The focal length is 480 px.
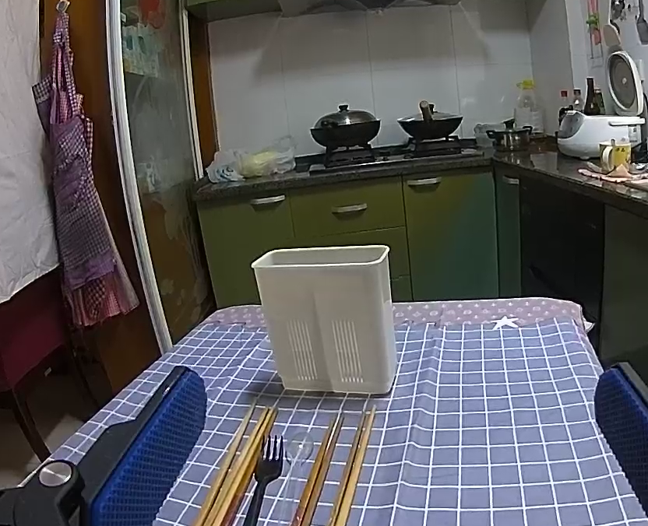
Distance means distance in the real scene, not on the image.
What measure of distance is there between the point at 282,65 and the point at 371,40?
0.48 meters

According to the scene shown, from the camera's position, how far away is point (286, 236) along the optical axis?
2028 mm

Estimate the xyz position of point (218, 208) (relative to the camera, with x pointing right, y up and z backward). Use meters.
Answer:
(-0.451, 0.224, -1.998)

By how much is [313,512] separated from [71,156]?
51.85 inches

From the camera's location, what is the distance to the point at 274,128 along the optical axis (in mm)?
2420

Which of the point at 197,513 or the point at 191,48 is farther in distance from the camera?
the point at 191,48

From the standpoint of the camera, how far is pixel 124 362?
5.363ft

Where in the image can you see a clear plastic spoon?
(294, 475)

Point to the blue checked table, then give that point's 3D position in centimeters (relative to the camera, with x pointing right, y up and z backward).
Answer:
(493, 506), at (12.9, -19.9, -33.4)

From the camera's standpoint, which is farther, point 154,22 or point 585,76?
point 585,76

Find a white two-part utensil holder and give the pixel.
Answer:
[325, 320]

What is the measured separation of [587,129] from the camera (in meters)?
1.48

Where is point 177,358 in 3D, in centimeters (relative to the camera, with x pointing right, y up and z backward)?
(-22.2, -14.2, -68.8)

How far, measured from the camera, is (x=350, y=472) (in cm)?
40.7

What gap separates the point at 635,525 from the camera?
0.872ft

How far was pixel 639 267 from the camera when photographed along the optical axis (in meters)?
0.94

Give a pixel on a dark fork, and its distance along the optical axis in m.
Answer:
[255, 498], 0.385 m

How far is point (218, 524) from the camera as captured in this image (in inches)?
14.05

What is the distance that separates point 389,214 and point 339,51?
0.96 m

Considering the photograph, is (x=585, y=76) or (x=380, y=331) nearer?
(x=380, y=331)

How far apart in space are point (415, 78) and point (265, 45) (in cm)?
81.1
